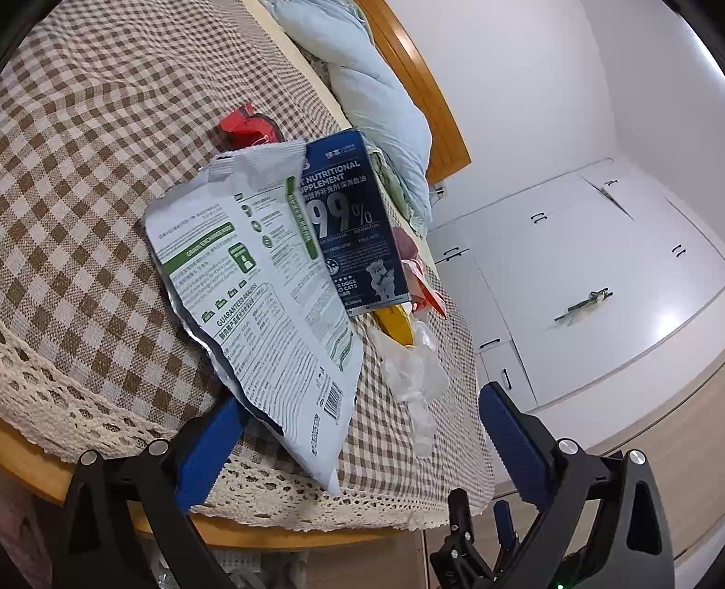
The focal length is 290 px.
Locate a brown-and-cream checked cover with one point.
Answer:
(77, 188)

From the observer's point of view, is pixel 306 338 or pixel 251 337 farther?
pixel 306 338

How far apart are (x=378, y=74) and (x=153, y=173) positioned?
4.318 ft

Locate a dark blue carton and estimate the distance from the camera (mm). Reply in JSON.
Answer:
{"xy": [353, 225], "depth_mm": 192}

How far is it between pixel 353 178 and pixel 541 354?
1472 mm

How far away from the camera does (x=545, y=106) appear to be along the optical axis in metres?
1.574

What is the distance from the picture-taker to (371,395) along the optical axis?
0.213 meters

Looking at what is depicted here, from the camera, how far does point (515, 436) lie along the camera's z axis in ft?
0.242

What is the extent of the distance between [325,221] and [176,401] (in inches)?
5.72

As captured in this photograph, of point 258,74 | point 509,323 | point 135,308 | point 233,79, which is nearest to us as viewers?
point 135,308

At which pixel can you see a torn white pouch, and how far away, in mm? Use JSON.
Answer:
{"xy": [269, 291], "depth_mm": 142}

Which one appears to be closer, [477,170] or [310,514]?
[310,514]

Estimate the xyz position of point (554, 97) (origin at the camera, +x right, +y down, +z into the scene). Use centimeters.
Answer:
(152.4, -159.6, 150.4)

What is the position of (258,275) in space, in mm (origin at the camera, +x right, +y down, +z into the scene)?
(-52, -10, 138)

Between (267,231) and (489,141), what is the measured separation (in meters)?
2.271

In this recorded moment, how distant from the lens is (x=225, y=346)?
0.105 meters

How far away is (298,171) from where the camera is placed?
169 millimetres

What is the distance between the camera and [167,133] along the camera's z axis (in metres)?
0.118

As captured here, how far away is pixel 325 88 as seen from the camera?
989 millimetres

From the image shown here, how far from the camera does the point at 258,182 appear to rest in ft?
0.485
